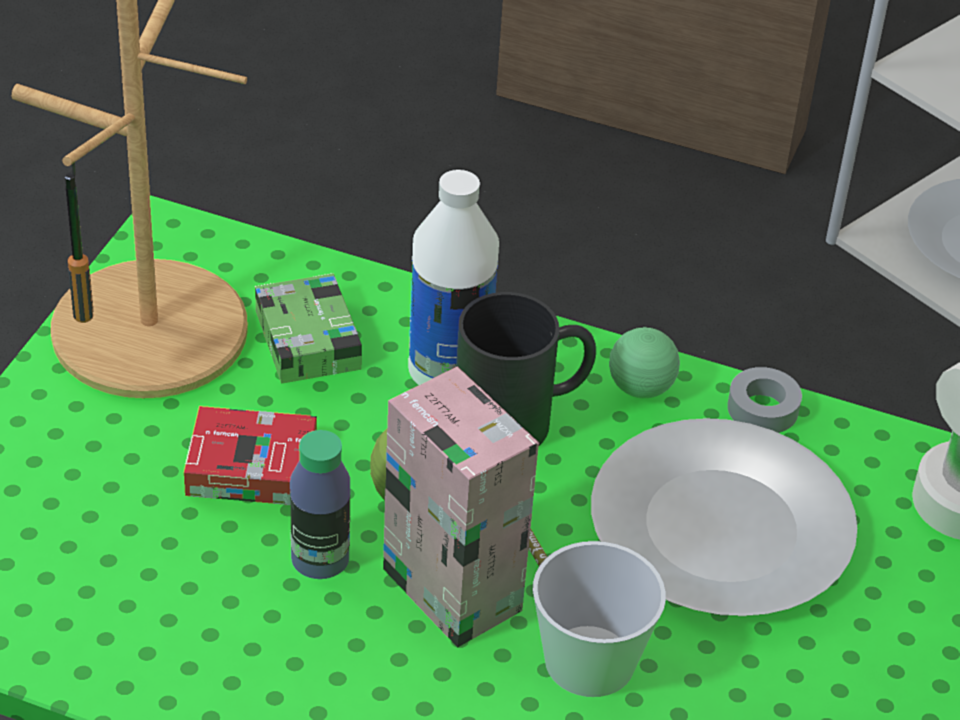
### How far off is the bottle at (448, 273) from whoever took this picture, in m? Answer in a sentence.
The bottle at (448, 273) appears at a camera distance of 1.7 m.

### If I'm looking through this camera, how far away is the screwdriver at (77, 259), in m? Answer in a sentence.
The z-distance from the camera to the screwdriver at (77, 259) is 1.6 m.

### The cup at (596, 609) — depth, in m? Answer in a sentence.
From the viewpoint of this photo, the cup at (596, 609) is 1.6 m away.

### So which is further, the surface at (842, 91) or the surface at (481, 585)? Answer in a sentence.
Of the two, the surface at (842, 91) and the surface at (481, 585), the farther is the surface at (842, 91).

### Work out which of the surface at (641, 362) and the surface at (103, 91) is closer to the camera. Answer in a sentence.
Comparing how far the surface at (641, 362) and the surface at (103, 91) are from the camera, the nearer is the surface at (641, 362).

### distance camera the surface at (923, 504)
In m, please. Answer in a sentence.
In camera coordinates, the surface at (923, 504) has a depth of 1.7 m.

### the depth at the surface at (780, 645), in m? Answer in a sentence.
The distance from the camera to the surface at (780, 645) is 1.6 m.

